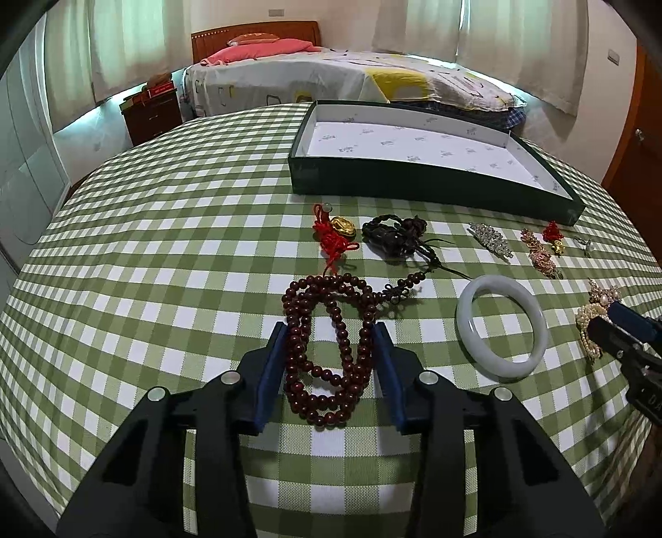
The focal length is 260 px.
> How much distance separates the camera from the spot at (298, 415), in centimetres?
10.1 centimetres
> How much distance separates the camera from the spot at (393, 334), in centimetres?
12.9 centimetres
> How much distance separates the camera from the spot at (222, 285), in centimetres?
14.8 centimetres
> How much distance separates the camera from the spot at (154, 351), in centimetres?
11.6 centimetres
> How much distance separates the camera from the spot at (465, 364), in centimetres?
11.5 centimetres
